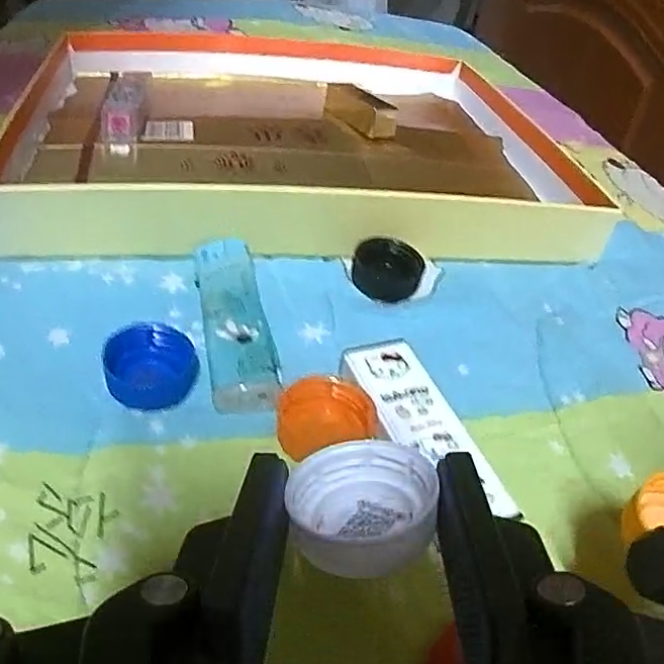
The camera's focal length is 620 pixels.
Q1. the black cap at pixel 385,267 how wide
In cm, please. Leave out the unit.
A1. 2.8

Q2. Need the closer of the black cap at pixel 385,267 and the blue cap at pixel 150,363 to the camera.
A2. blue cap

